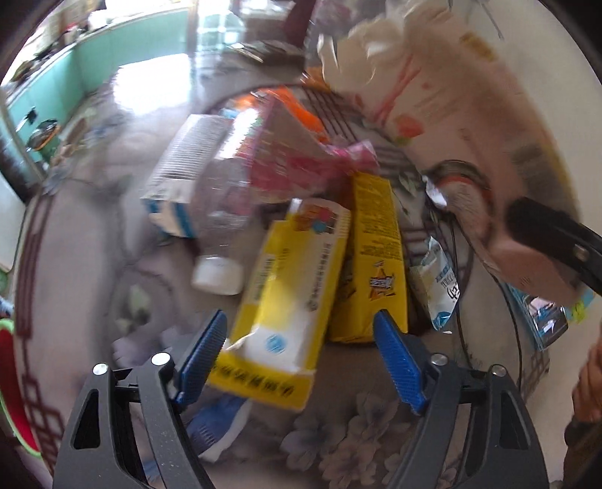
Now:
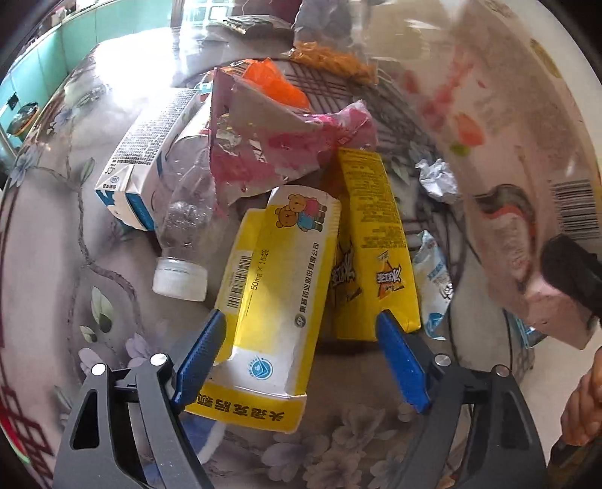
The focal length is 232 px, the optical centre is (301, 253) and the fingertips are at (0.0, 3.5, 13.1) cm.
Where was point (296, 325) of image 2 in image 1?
[308, 309]
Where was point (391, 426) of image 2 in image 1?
[404, 419]
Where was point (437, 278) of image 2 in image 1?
[444, 280]
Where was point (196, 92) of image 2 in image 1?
[224, 118]
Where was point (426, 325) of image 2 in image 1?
[434, 322]
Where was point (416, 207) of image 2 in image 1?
[423, 216]
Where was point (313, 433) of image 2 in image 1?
[330, 421]
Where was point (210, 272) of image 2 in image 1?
[244, 270]
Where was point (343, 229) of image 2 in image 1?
[350, 235]
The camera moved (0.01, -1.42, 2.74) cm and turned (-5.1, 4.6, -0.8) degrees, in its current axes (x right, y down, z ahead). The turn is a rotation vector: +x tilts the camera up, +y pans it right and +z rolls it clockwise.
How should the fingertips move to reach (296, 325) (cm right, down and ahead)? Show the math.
Match in image 1: (308, 309)
Lens distortion: small
Corrected for the turn = (308, 309) rotated by (5.1, -4.6, 0.8) degrees = (289, 288)
Parallax in y = 288 - 325 = -37 px
Pixels from centre = 288 - 253 = 35 px
Depth = (focal length * move down - pixels from centre * move ahead) / parallax = (232 * (-1.42) - 35 * 2.74) / (-37) = (-329.44 - 95.9) / (-37) = -425.34 / (-37) = 11.5 cm
Right of the camera = (x - centre x) * depth / focal length = (296 - 301) * 11.5 / 232 = -0.2 cm
Down from the camera = (y - centre y) * depth / focal length = (325 - 253) * 11.5 / 232 = 3.6 cm
Offset = (right, down, depth) - fingertips = (-0.2, 3.6, 11.5) - (0.0, 3.5, 13.1) = (-0.2, 0.1, -1.6) cm
Is that point where the fingertips would close? yes
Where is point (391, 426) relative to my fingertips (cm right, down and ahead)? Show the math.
Match in image 1: (404, 419)
Lens distortion: too large to triangulate
Depth by eye ≈ 15.5 cm
Right of the camera ≈ 8.1 cm
Down from the camera ≈ 15.8 cm
Offset = (right, down, depth) - fingertips = (8.1, 15.8, 15.5) - (0.0, 3.5, 13.1) = (8.1, 12.3, 2.4) cm
Is that point where the fingertips would close? no
